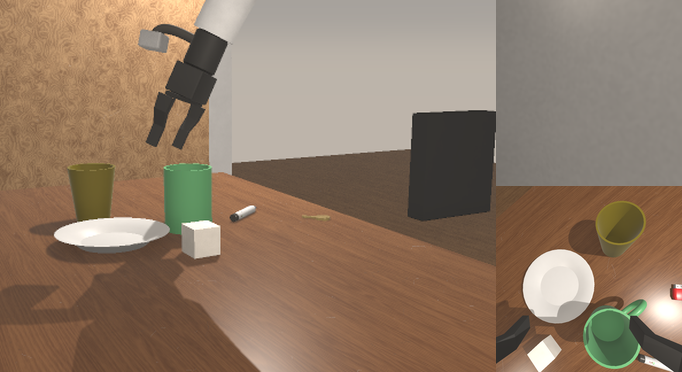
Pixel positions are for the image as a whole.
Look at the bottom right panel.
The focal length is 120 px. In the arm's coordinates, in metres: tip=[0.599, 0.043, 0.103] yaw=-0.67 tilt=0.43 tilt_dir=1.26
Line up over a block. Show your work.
Block: pixel (544, 353)
Going straight down, the gripper lands at: (589, 311)
Error right in the image ≈ -0.077 m
Error up in the image ≈ -0.070 m
Image right, in the arm's axes = (cos(yaw), sin(yaw)) = (cos(-0.67), sin(-0.67)) = (0.784, -0.621)
Image up, in the arm's axes = (-sin(yaw), cos(yaw)) = (0.621, 0.784)
Move = error right × image right + error up × image up = -0.077 × (0.784, -0.621) + (-0.070) × (0.621, 0.784) = (-0.104, -0.007) m
Goal = tip + move = (0.599, 0.043) + (-0.104, -0.007) = (0.495, 0.036) m
Distance to move = √((-0.104)² + (-0.007)²) = 0.104 m
Lined up before the move (within 0.02 m)? 0.104 ≥ 0.02, so no
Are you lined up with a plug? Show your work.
Plug: pixel (678, 292)
Going straight down, the gripper lands at: (589, 311)
Error right in the image ≈ 0.163 m
Error up in the image ≈ 0.036 m
Image right, in the arm's axes = (cos(yaw), sin(yaw)) = (cos(-0.67), sin(-0.67)) = (0.784, -0.621)
Image up, in the arm's axes = (-sin(yaw), cos(yaw)) = (0.621, 0.784)
Move = error right × image right + error up × image up = 0.163 × (0.784, -0.621) + 0.036 × (0.621, 0.784) = (0.150, -0.073) m
Goal = tip + move = (0.599, 0.043) + (0.150, -0.073) = (0.749, -0.030) m
Distance to move = √(0.150² + (-0.073)²) = 0.167 m
Lined up (within 0.02 m)? 0.167 ≥ 0.02, so no
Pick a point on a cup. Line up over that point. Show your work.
Cup: pixel (619, 227)
Going straight down, the gripper lands at: (589, 311)
Error right in the image ≈ 0.063 m
Error up in the image ≈ 0.162 m
Image right, in the arm's axes = (cos(yaw), sin(yaw)) = (cos(-0.67), sin(-0.67)) = (0.784, -0.621)
Image up, in the arm's axes = (-sin(yaw), cos(yaw)) = (0.621, 0.784)
Move = error right × image right + error up × image up = 0.063 × (0.784, -0.621) + 0.162 × (0.621, 0.784) = (0.150, 0.088) m
Goal = tip + move = (0.599, 0.043) + (0.150, 0.088) = (0.749, 0.131) m
Distance to move = √(0.150² + 0.088²) = 0.174 m
Lined up before the move (within 0.02 m)? 0.174 ≥ 0.02, so no
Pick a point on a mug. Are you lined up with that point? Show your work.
Mug: pixel (612, 335)
Going straight down, the gripper lands at: (589, 311)
Error right in the image ≈ 0.043 m
Error up in the image ≈ -0.045 m
Image right, in the arm's axes = (cos(yaw), sin(yaw)) = (cos(-0.67), sin(-0.67)) = (0.784, -0.621)
Image up, in the arm's axes = (-sin(yaw), cos(yaw)) = (0.621, 0.784)
Move = error right × image right + error up × image up = 0.043 × (0.784, -0.621) + (-0.045) × (0.621, 0.784) = (0.006, -0.062) m
Goal = tip + move = (0.599, 0.043) + (0.006, -0.062) = (0.605, -0.019) m
Distance to move = √(0.006² + (-0.062)²) = 0.062 m
Lined up (within 0.02 m)? 0.062 ≥ 0.02, so no
